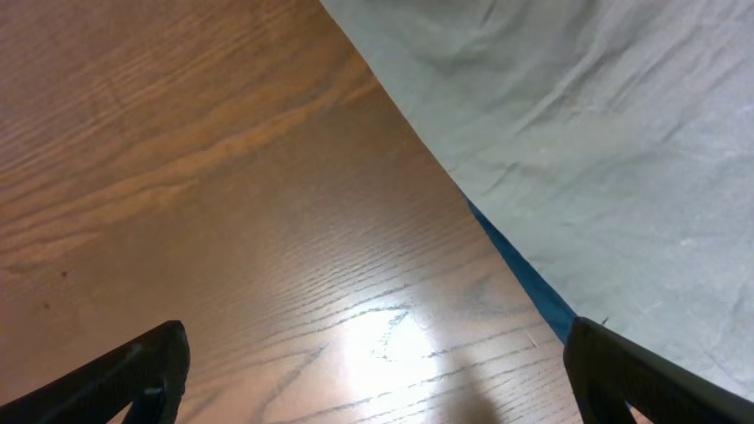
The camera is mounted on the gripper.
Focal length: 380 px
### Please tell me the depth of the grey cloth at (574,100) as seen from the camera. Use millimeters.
291 mm

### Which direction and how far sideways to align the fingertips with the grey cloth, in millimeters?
right by 152 mm

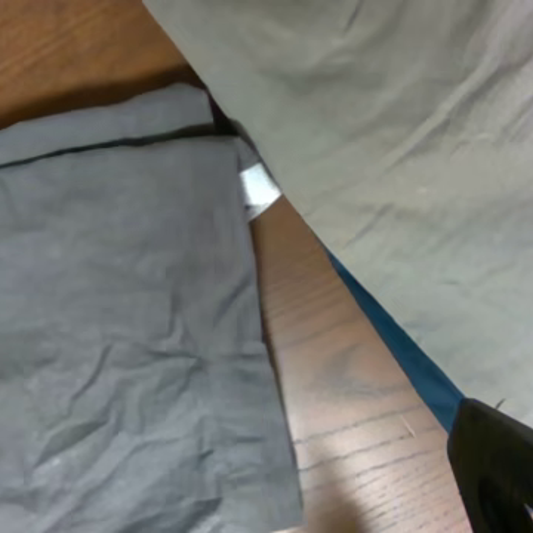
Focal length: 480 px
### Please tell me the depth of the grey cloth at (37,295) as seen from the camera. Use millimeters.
335 mm

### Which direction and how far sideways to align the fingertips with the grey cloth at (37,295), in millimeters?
left by 121 mm

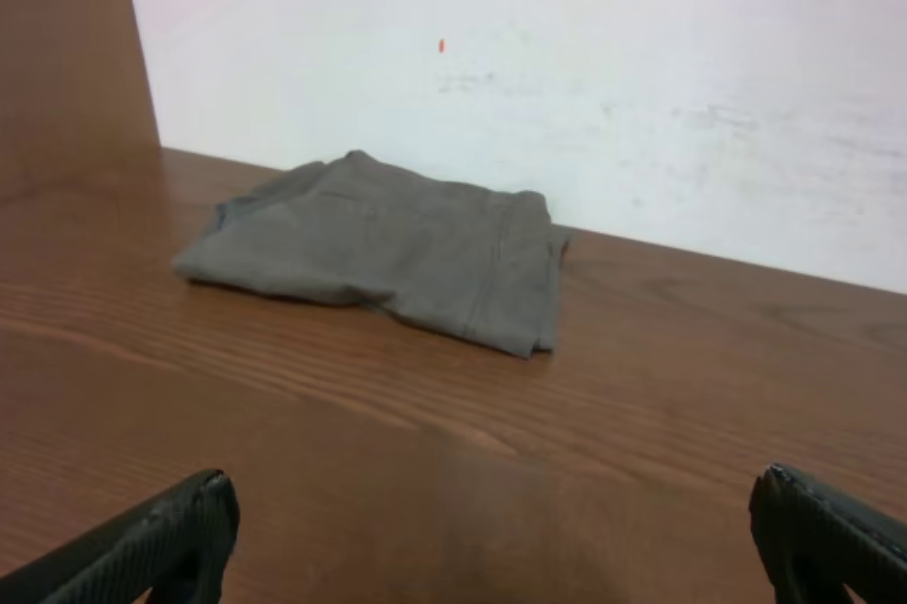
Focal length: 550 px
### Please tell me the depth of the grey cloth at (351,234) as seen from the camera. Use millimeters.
494 mm

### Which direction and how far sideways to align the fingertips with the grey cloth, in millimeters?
left by 131 mm

